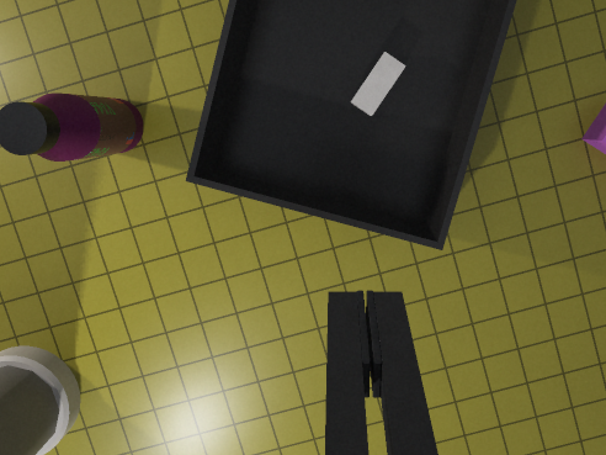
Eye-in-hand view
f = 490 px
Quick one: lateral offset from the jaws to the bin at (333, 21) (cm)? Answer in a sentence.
The left/right gap between the gripper fingers and the bin at (333, 21) measures 1.1 centimeters left.
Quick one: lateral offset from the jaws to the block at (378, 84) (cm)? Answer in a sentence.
The left/right gap between the gripper fingers and the block at (378, 84) measures 2.3 centimeters right.
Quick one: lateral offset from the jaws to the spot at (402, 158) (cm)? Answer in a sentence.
The left/right gap between the gripper fingers and the spot at (402, 158) measures 4.3 centimeters right.
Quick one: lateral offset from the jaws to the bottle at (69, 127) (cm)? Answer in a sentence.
The left/right gap between the gripper fingers and the bottle at (69, 127) measures 16.9 centimeters left.
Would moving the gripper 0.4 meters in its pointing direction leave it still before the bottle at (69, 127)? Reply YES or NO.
NO
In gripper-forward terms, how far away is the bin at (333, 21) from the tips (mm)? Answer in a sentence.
Measured along the approach axis, the fingertips are short of the bin at (333, 21) by 257 millimeters.
